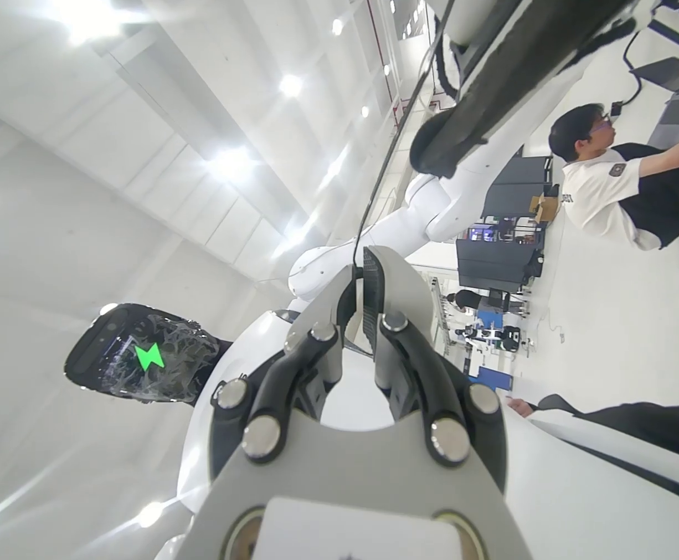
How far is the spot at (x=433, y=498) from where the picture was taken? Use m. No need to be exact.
0.05
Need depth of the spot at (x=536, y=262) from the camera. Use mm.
3857
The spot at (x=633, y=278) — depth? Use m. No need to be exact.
1.57
